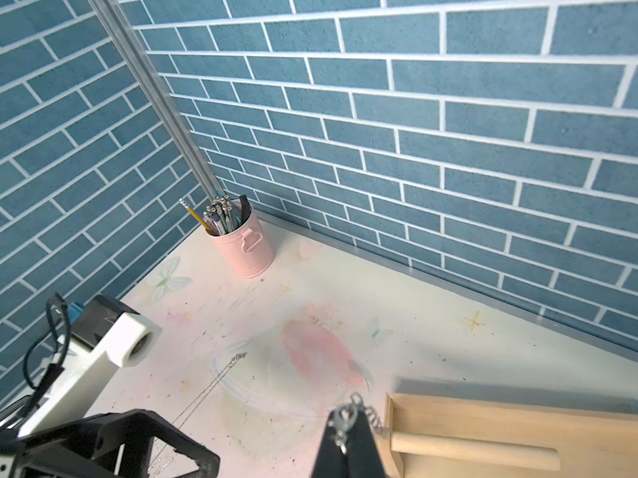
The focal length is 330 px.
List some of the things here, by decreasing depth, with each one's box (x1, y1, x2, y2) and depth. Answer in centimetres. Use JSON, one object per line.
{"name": "pink metal bucket", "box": [211, 210, 275, 278], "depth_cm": 61.6}
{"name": "wooden rod", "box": [391, 432, 561, 471], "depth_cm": 26.7}

